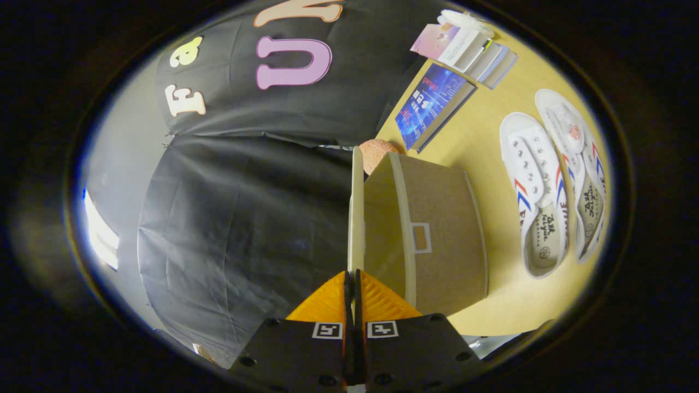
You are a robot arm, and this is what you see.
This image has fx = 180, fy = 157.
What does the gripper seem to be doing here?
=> Gripping or moving the edge of a fabric box
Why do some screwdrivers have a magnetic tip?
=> A magnetic tip holds steel screws in place so they are less likely to drop while being driven.
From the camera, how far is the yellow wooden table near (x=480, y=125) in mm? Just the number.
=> 246
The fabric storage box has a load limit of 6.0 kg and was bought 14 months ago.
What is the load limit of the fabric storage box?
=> The load limit of the fabric storage box is 6.0 kg.
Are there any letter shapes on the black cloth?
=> Yes, several.
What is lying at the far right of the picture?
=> It is a pair of white lace-up sneakers with red and blue stripes.
